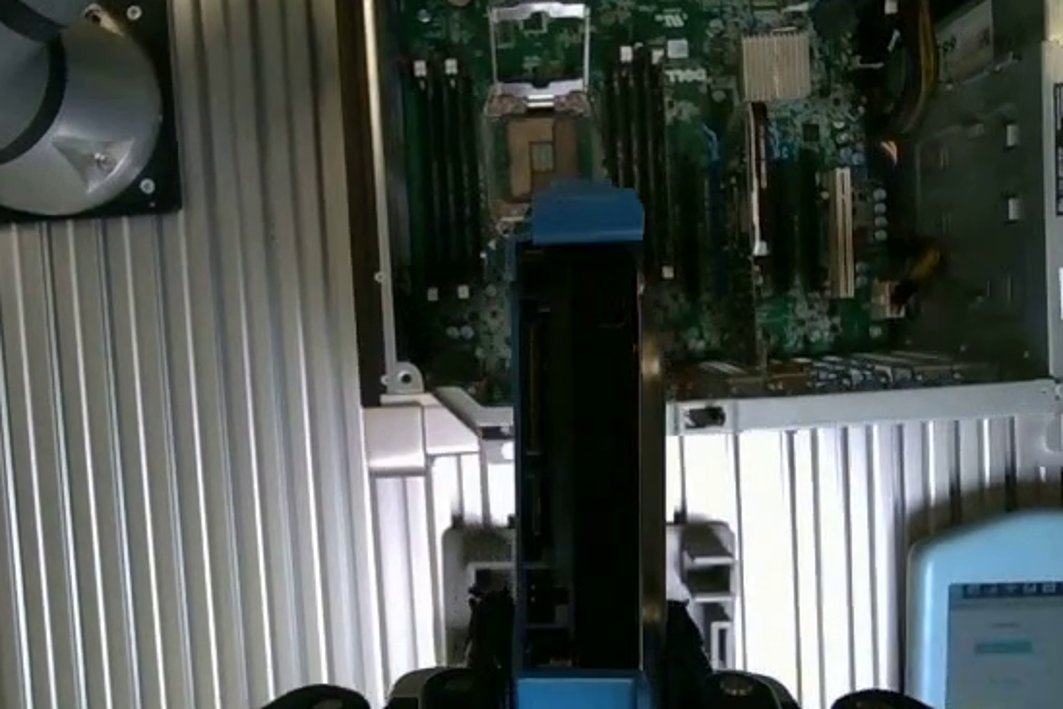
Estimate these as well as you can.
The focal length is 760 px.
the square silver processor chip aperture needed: 1.8 in
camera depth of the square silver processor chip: 19.9 in
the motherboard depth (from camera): 20.2 in
